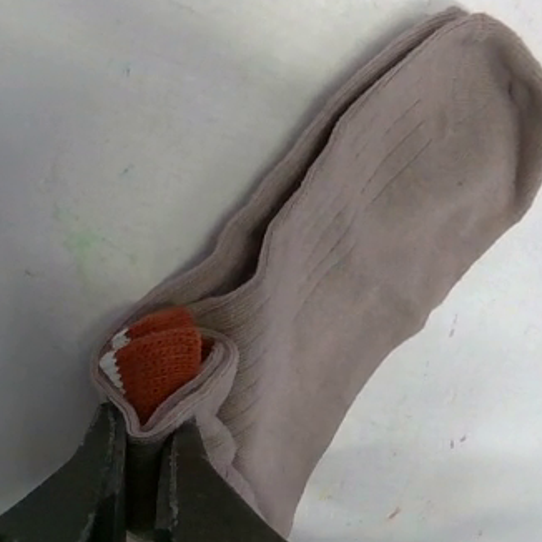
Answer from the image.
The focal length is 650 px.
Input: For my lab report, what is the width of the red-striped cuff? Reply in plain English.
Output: The true width of the red-striped cuff is 0.022 meters.
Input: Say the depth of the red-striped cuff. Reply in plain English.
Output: From the viewpoint of this photo, the red-striped cuff is 0.142 meters away.
